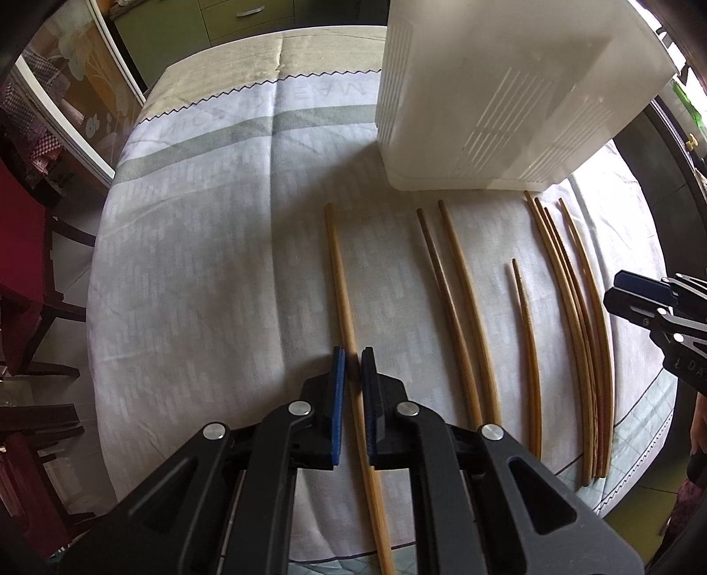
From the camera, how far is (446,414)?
0.126 m

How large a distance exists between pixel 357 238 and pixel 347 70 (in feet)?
0.556

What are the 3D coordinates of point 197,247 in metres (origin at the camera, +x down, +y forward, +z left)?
(-0.025, 0.139, 0.089)

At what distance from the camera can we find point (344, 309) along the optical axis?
5.30 inches

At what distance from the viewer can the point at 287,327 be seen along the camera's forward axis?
0.132 meters

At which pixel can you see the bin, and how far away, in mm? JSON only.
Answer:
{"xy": [494, 97], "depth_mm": 76}

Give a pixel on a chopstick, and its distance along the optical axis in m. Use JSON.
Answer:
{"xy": [340, 274], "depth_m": 0.139}

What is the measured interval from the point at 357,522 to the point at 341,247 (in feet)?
0.507

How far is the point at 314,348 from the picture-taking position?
0.429 feet

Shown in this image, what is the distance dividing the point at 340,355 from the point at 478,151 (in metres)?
0.120

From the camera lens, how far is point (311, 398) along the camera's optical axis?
84 millimetres

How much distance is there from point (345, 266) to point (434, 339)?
0.060 meters

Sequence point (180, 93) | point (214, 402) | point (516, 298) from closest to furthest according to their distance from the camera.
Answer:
point (214, 402) < point (516, 298) < point (180, 93)

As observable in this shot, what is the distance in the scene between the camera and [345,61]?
7.32 inches

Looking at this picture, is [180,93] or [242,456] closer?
[242,456]

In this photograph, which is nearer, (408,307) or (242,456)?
(242,456)

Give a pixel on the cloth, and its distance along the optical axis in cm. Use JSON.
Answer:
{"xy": [198, 248], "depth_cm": 13.9}

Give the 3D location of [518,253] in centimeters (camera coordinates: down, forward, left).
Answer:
(-2.3, 14.9, -10.6)

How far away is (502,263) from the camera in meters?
0.146

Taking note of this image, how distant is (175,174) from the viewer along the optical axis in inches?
5.90
